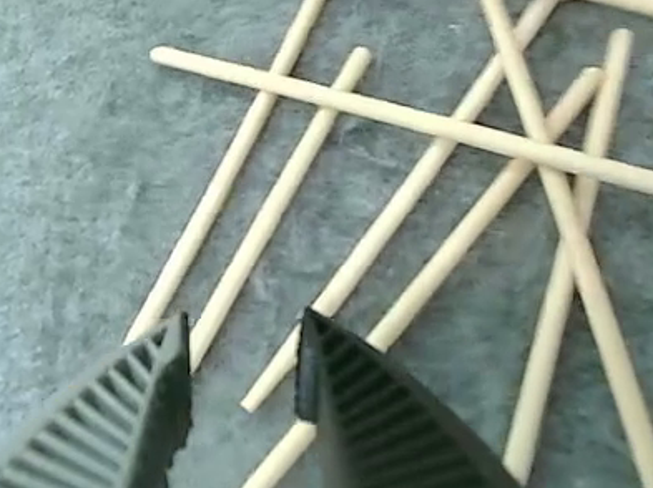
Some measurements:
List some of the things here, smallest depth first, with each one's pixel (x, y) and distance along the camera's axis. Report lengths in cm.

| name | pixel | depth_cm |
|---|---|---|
| wooden stick | [537, 379] | 17.8 |
| wooden stick | [216, 309] | 20.1 |
| wooden stick | [570, 105] | 20.7 |

